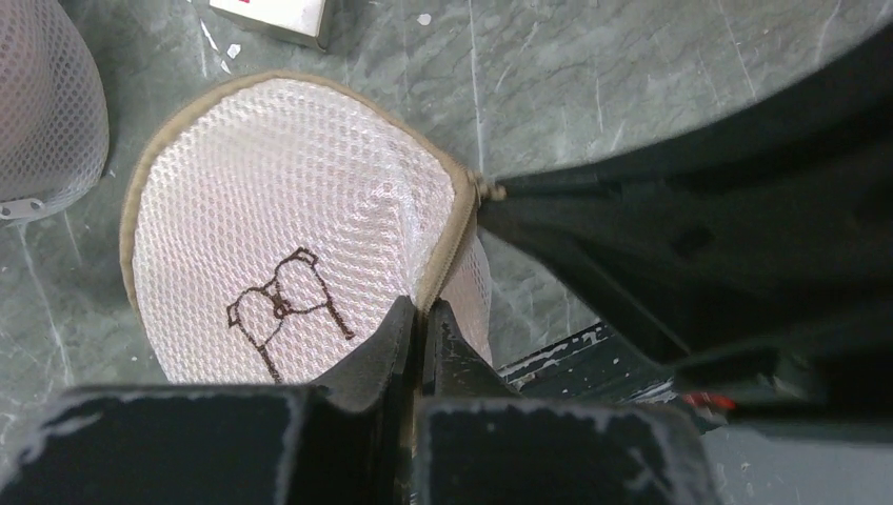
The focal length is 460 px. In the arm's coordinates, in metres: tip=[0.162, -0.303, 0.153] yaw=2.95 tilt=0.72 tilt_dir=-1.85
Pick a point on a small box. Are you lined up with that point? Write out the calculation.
Small box: at (293, 20)
Where the gripper would land if it went straight down: (419, 243)
Gap right in the picture ~ -0.065 m
Gap up in the picture ~ 0.121 m
Picture right, in the arm's axes = (cos(yaw), sin(yaw)) = (cos(2.95), sin(2.95)) = (-0.982, 0.190)
Picture up, in the arm's axes = (-sin(yaw), cos(yaw)) = (-0.190, -0.982)
Move = gap right * picture right + gap up * picture up = -0.065 * (-0.982, 0.190) + 0.121 * (-0.190, -0.982) = (0.041, -0.131) m
New position = tip + move = (0.162, -0.303) + (0.041, -0.131) = (0.203, -0.434) m
Distance to move = sqrt(0.041**2 + (-0.131)**2) = 0.137 m
Lined up (within 0.02 m)? 0.137 >= 0.02, so no
